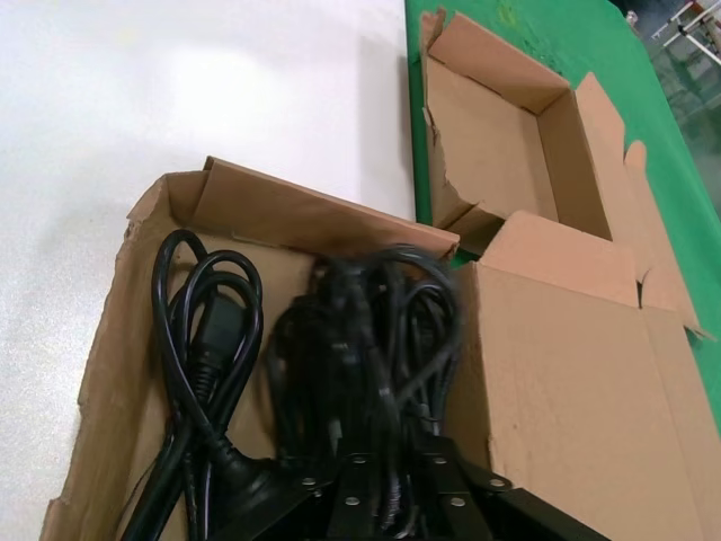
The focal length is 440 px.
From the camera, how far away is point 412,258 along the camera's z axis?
0.25 m

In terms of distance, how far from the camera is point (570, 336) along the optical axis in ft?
1.09

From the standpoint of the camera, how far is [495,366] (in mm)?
290

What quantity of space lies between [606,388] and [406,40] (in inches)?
15.96

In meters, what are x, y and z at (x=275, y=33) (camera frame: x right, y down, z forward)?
(-0.078, -0.215, 0.392)

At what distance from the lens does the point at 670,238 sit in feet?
1.97

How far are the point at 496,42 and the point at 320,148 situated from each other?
24.9 centimetres

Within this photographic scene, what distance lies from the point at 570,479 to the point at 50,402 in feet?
0.99

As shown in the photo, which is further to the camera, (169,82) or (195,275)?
(169,82)

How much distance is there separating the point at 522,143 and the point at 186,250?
40.1 cm

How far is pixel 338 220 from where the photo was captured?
0.915 feet

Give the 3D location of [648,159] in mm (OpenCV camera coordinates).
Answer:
(441, -176, 675)

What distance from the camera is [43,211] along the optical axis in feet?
0.79

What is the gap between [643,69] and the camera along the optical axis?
83.5 centimetres

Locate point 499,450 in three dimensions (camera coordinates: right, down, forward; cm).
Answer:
(8.2, 10.7, 26.5)

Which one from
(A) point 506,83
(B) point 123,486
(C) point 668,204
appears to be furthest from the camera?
(C) point 668,204

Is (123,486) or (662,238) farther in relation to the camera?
(662,238)

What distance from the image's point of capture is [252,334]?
24.2 centimetres

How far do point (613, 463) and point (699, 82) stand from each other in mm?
5007

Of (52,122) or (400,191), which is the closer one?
(52,122)

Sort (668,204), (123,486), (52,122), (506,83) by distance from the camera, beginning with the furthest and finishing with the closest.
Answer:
(668,204) → (506,83) → (52,122) → (123,486)

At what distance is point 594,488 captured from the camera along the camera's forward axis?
28.7cm

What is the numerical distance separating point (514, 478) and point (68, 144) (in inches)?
13.17
